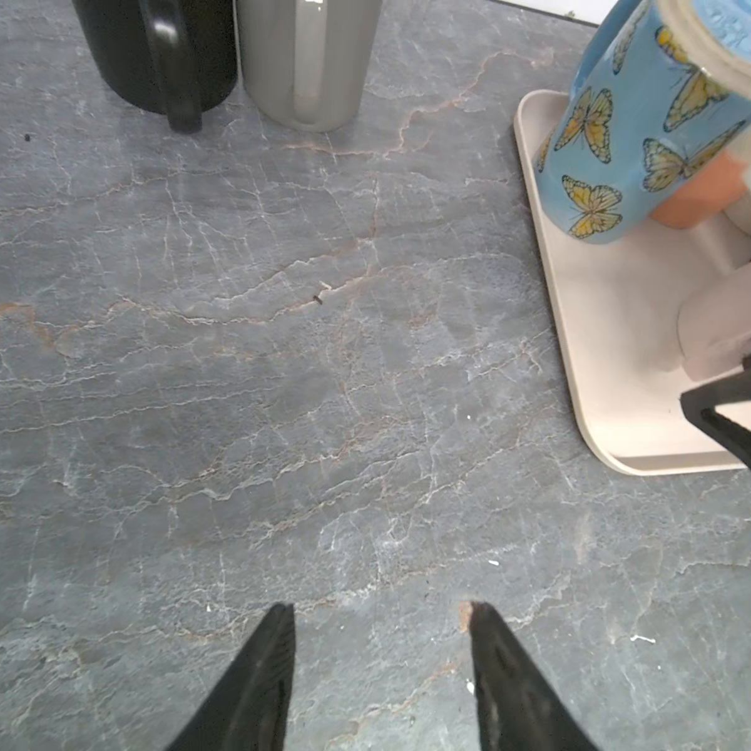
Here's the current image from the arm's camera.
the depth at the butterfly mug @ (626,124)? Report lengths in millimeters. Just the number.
227
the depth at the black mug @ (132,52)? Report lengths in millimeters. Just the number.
214
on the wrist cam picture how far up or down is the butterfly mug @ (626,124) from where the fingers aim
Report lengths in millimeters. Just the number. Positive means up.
103
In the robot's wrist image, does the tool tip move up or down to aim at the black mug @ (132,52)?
up
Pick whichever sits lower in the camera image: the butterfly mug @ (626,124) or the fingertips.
the fingertips
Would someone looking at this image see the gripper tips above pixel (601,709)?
yes
